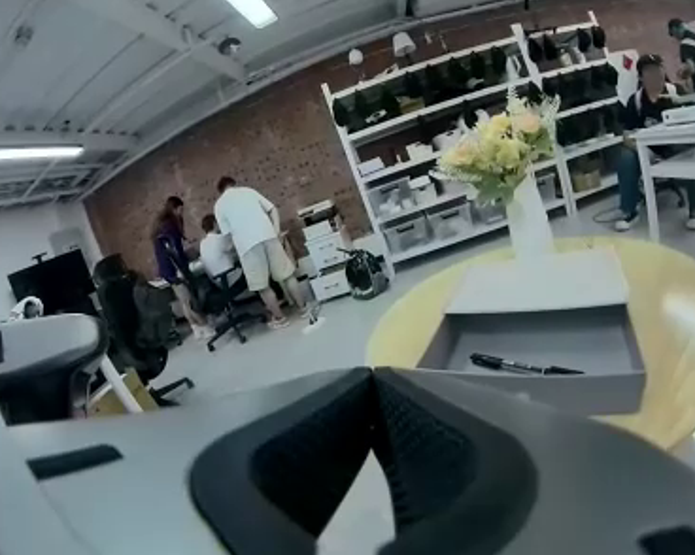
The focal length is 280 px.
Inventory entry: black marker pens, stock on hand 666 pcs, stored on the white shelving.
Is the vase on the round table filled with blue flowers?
No, they're mostly yellow and peach.
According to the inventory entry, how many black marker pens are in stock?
The entry lists 666 pcs of black marker pens in stock.
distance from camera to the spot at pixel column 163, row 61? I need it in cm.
207cm
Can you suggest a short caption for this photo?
Workshop seen from a robot gripper
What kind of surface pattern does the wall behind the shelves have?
It has a reddish-brown brick pattern.
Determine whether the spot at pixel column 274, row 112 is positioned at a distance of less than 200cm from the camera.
No
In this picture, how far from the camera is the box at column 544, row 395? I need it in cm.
23cm
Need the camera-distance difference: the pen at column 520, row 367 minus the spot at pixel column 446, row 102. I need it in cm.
-182cm
